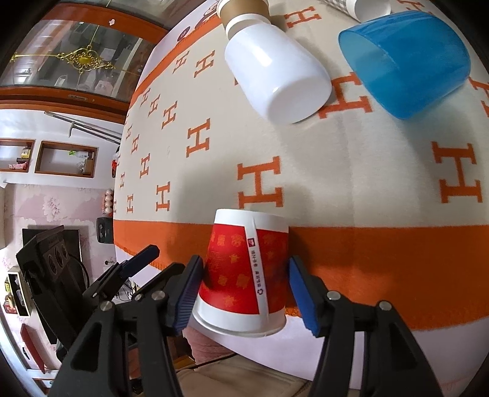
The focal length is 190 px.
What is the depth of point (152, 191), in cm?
29.1
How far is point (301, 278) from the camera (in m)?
0.09
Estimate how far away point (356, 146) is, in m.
0.11
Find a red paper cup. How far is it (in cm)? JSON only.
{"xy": [241, 295], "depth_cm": 9.9}
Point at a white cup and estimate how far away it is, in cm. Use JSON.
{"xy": [286, 84], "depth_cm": 9.5}
